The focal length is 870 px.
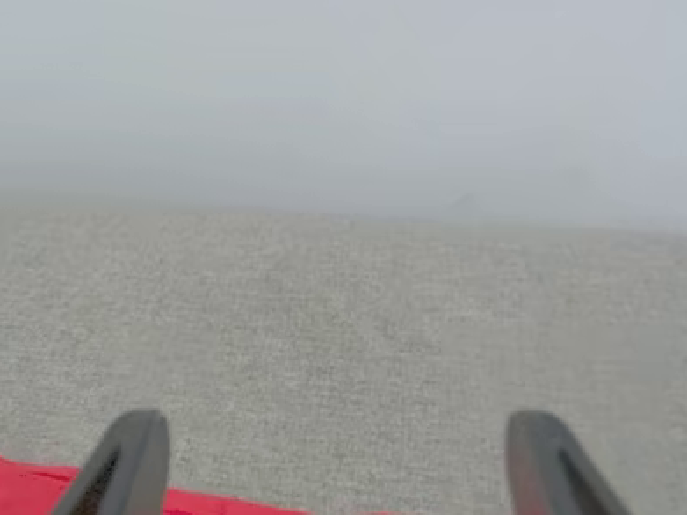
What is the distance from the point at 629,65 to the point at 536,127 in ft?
0.22

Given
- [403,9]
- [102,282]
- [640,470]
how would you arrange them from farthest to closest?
[403,9], [102,282], [640,470]

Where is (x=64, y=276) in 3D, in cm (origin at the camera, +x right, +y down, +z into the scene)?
(-13.2, 0.9, 40.6)

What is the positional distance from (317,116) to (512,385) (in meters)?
0.31

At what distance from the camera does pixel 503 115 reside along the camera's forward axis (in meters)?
0.58

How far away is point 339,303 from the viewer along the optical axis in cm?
38.6

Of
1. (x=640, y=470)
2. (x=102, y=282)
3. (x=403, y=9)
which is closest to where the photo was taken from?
(x=640, y=470)

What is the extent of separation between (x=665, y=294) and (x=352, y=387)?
158mm

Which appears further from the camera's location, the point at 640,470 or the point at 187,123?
the point at 187,123

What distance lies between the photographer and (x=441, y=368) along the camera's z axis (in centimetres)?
35.0

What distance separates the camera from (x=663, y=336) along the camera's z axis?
1.205ft

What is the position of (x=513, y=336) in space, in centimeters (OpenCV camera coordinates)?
(7.2, 3.4, 36.7)

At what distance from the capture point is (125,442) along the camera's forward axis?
0.10m

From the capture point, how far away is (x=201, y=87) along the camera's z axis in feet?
1.97

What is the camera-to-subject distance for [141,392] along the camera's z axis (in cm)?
33.4

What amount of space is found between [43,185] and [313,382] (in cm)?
40.1

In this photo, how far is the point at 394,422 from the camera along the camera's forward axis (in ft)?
1.06

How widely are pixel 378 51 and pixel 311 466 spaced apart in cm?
33.8

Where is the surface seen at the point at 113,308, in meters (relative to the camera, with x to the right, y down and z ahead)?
(-0.103, 0.023, 0.382)

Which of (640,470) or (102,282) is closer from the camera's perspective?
(640,470)

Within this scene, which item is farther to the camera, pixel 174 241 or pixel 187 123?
pixel 187 123

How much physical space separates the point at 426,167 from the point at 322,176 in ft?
0.24

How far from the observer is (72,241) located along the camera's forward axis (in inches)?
17.13
